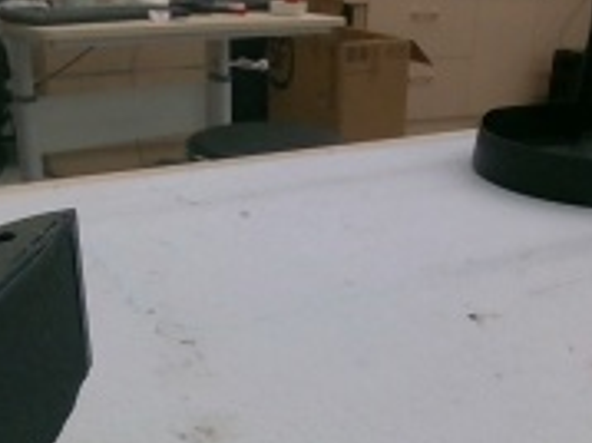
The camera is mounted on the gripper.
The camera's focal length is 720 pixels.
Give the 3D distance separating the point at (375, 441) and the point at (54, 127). Roughly 6.1 feet
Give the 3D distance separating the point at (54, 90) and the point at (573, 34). Roughly 7.2 feet
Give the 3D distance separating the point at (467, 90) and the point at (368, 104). Roughly 3.0 feet
